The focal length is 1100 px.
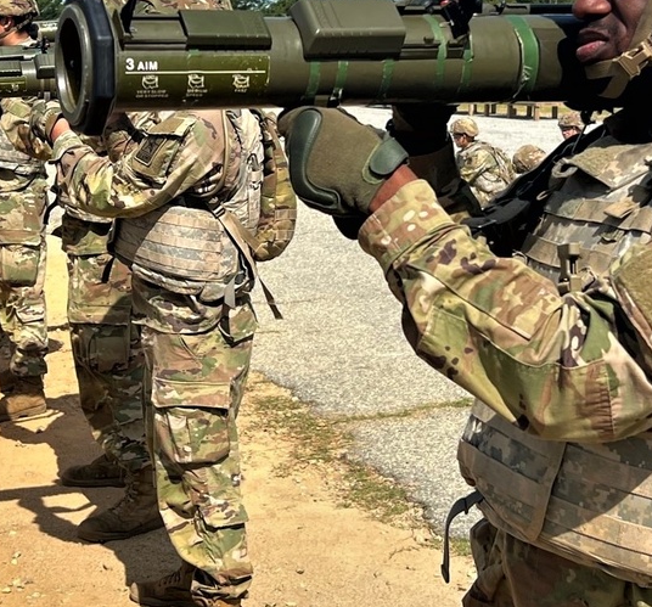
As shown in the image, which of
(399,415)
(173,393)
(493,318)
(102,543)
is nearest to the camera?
(493,318)

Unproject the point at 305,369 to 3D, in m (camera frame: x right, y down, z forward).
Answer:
(-0.14, 0.45, 7.65)

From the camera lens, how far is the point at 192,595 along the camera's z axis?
13.2 feet

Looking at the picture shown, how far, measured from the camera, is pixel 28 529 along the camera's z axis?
5.22 metres

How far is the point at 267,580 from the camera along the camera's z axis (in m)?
4.66

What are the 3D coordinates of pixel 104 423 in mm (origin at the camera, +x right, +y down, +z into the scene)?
(-1035, 559, 5238)

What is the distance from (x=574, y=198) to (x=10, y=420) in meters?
5.29

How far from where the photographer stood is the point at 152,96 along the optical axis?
1769 millimetres

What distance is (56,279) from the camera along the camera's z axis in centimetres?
1056

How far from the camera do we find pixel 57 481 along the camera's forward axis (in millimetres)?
5792

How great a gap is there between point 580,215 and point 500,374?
0.45 metres

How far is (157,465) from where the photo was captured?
4051 millimetres

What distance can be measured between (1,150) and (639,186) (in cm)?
583

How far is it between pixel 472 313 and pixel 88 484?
14.3 feet

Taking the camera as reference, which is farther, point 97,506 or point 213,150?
point 97,506

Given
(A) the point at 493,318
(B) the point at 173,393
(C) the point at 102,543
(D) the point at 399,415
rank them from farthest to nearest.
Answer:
(D) the point at 399,415
(C) the point at 102,543
(B) the point at 173,393
(A) the point at 493,318

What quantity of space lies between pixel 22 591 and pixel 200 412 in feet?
4.27

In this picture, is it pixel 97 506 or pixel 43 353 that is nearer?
pixel 97 506

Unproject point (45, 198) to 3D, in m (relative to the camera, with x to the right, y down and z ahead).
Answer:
(-1.82, -0.69, 7.23)

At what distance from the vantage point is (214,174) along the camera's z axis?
13.4 ft

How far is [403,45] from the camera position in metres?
1.85

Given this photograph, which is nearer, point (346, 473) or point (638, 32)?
point (638, 32)

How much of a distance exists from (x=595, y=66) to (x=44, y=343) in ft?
17.3
